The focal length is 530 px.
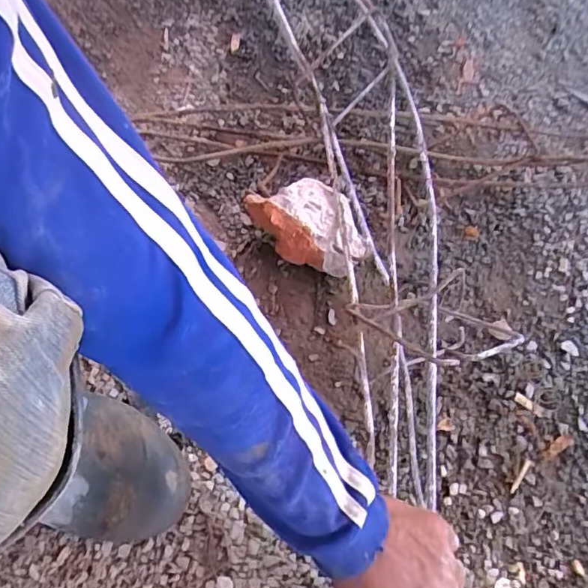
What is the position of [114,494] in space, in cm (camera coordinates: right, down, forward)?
(-15.1, 16.8, 44.7)

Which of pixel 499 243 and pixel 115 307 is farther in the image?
pixel 499 243

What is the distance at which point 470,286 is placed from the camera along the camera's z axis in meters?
0.58

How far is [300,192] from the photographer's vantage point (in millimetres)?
547

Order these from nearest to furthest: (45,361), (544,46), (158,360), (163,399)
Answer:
(45,361)
(158,360)
(163,399)
(544,46)

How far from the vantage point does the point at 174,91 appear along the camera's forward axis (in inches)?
26.86

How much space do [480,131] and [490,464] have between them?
1.288ft

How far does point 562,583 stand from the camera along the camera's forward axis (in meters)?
0.47

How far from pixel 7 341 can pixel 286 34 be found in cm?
60.6

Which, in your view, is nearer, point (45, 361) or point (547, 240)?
point (45, 361)

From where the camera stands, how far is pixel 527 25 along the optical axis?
30.33 inches

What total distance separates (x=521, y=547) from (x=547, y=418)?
0.398 ft

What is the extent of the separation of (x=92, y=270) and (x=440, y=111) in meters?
0.57

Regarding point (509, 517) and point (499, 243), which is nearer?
point (509, 517)

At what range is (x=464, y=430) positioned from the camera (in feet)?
1.71

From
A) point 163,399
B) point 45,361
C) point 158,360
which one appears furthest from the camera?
point 163,399

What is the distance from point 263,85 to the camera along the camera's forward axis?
2.252 feet

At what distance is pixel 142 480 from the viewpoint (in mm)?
448

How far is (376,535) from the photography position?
0.38 m

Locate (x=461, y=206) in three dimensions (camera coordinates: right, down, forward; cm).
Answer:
(19.6, -10.2, 62.4)

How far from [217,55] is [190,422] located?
1.796 feet

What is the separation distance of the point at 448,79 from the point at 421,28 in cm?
10.2

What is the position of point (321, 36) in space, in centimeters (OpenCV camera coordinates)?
(3.5, -33.2, 68.3)
